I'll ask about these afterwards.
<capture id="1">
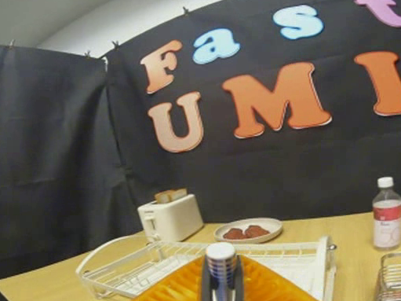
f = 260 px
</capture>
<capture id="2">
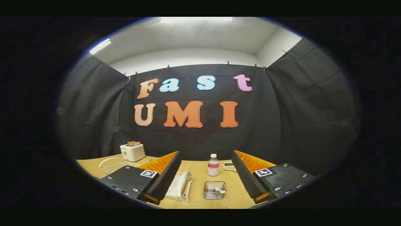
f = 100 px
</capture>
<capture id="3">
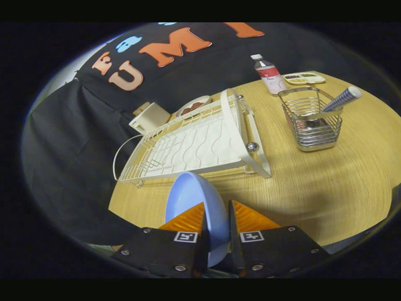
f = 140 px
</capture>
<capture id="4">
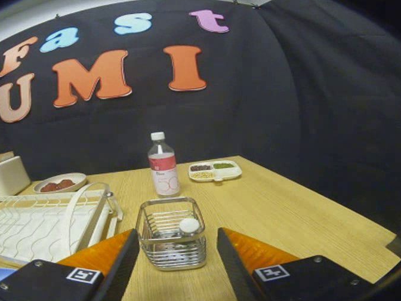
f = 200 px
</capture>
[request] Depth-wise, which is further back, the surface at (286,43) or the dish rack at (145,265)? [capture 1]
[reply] surface at (286,43)
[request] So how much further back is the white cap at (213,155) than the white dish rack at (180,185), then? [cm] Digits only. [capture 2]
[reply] 14.8
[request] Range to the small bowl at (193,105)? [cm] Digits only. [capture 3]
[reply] 60.9
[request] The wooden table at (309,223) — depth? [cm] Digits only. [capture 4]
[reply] 31.0
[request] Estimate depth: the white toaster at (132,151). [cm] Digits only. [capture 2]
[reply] 55.2
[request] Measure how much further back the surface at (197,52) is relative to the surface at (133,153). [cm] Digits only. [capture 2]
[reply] 90.8
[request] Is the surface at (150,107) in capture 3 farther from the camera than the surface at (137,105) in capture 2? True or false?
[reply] false
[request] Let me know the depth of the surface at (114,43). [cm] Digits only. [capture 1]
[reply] 134.1
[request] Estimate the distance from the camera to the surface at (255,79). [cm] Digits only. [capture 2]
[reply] 92.5
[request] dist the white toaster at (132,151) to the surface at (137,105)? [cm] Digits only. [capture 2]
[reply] 59.6
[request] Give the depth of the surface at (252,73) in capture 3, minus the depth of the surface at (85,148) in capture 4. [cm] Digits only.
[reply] -14.0
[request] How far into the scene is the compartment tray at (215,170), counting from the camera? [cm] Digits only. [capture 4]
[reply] 58.7
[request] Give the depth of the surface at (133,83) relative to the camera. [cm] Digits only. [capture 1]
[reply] 120.8
